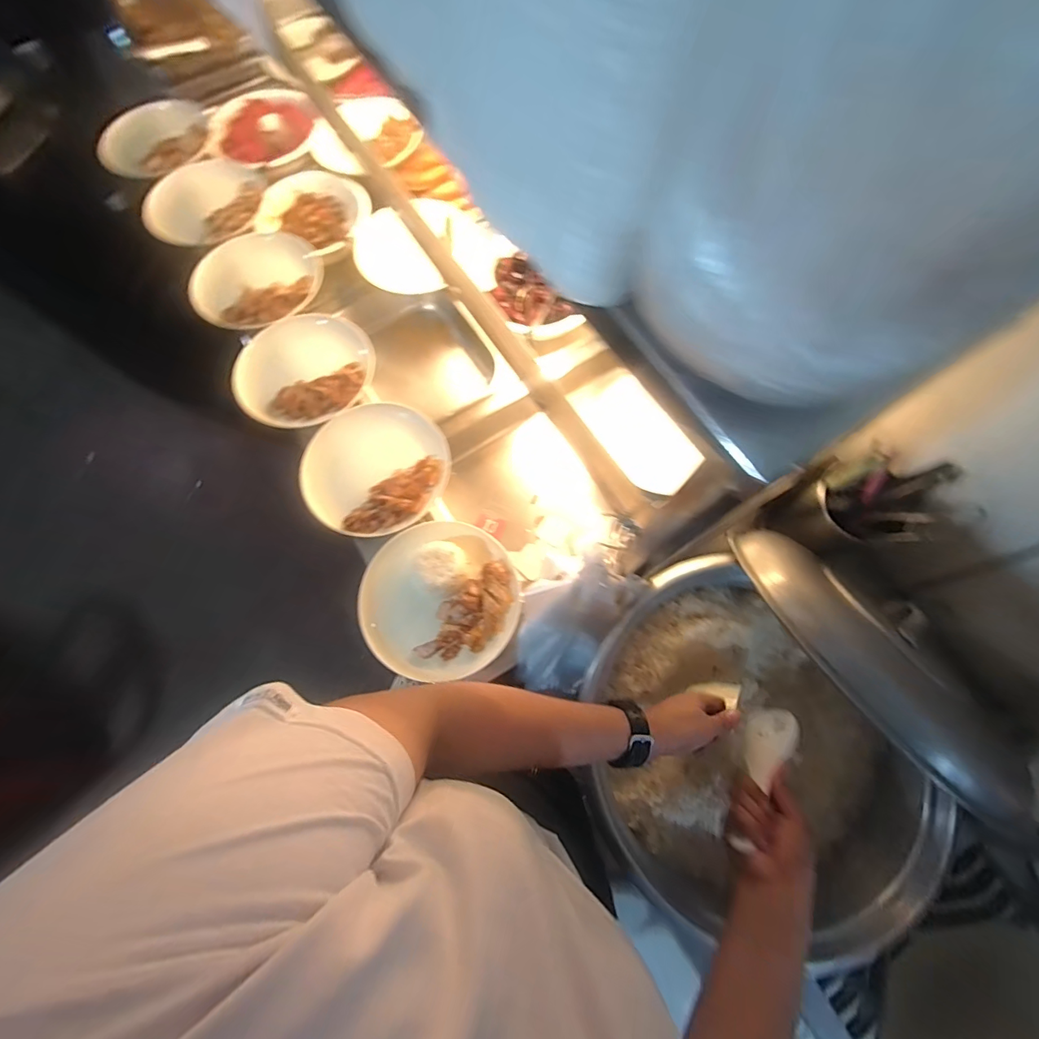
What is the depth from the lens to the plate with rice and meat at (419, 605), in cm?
62.5
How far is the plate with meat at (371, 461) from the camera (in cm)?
69.3
